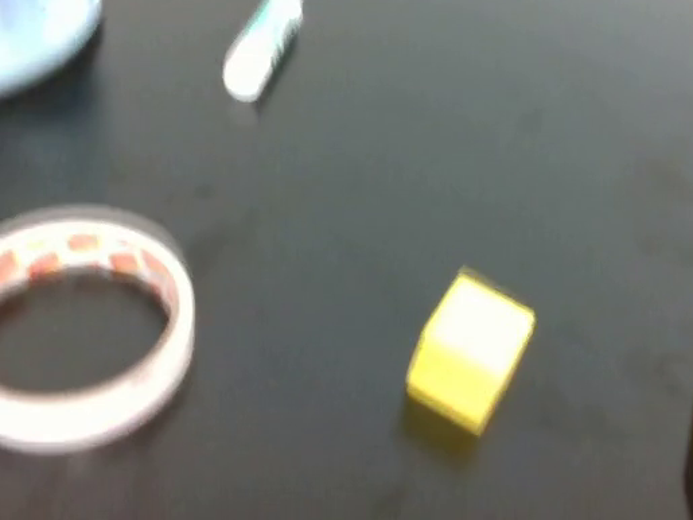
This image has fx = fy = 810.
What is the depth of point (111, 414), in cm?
31.0
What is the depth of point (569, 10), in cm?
62.5
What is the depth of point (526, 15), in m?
0.607
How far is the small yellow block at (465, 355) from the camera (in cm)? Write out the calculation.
Real size ≈ 5.9 cm
Opposite edges: (436, 410), (501, 292)
Size in the image = sqrt((501 - 436)^2 + (410 - 292)^2) = 135 px
Depth = focal length * real size / size in the image = 810 * 5.9 / 135 = 35.4 cm
